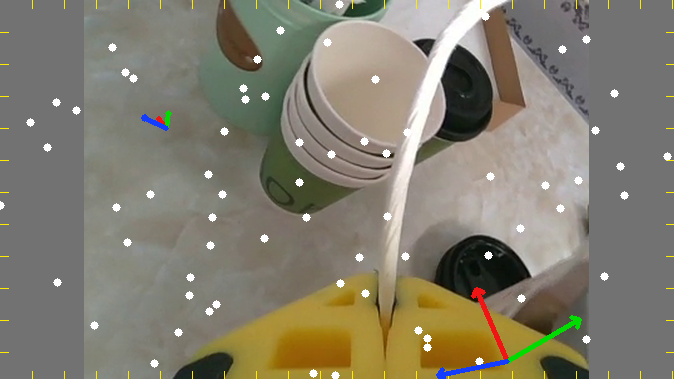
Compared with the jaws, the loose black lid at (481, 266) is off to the right.
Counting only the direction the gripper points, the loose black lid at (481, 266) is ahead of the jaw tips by 10 in.
